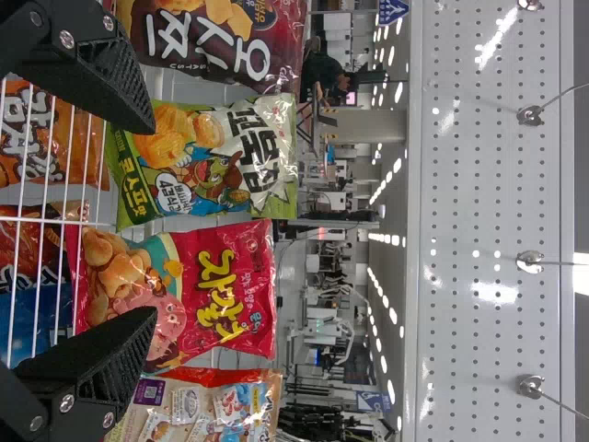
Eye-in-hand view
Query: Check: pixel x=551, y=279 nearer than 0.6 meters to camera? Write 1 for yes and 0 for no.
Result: 1
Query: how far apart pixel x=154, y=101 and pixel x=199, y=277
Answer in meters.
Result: 0.208
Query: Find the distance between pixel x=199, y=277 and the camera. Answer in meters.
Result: 0.425
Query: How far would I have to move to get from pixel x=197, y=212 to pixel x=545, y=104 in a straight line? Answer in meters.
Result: 0.421
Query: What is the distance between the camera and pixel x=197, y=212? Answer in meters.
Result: 0.435
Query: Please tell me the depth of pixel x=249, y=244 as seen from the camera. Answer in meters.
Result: 0.447
